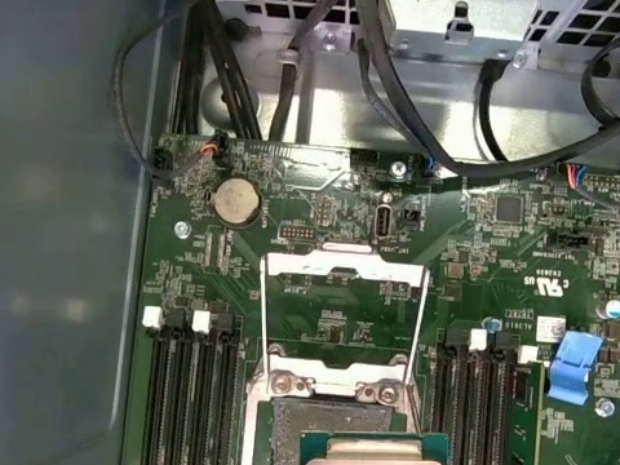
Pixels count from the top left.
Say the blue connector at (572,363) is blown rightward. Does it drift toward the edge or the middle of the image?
the edge
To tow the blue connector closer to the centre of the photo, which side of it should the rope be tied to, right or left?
left
